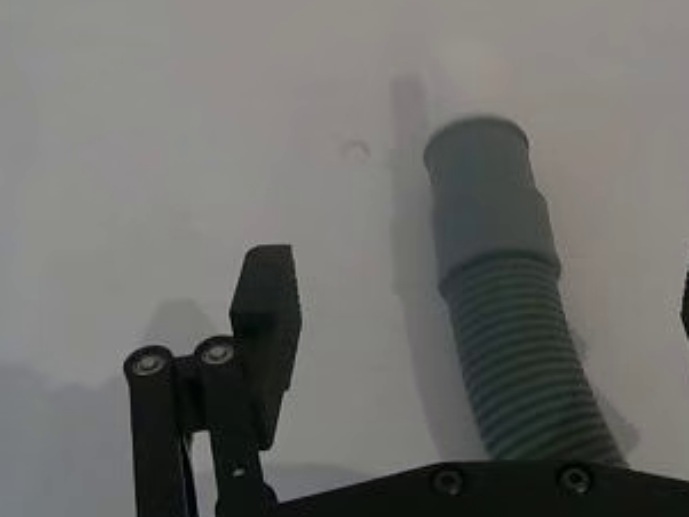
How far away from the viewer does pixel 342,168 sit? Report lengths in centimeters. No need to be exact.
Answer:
Roughly 23 cm from the viewpoint.
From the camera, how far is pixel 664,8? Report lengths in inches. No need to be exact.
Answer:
10 in, roughly.
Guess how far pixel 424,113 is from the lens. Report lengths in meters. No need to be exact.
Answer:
The camera is 0.24 m from pixel 424,113.
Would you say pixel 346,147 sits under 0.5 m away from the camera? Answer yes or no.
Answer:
yes
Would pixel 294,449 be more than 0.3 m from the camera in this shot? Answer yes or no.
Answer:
no
